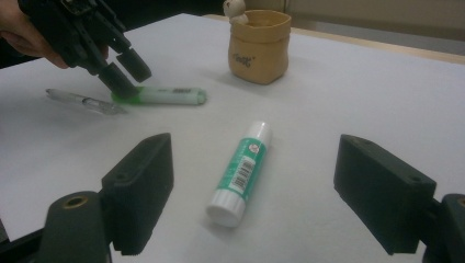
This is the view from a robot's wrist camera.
1. Which is closer to where the photo was taken from, the pen @ [103, 106] or the glossy cylindrical glue stick @ [226, 205]?
a: the pen
b: the glossy cylindrical glue stick
b
2. What does the glossy cylindrical glue stick @ [226, 205] measure across? Report lengths in mm.
23mm
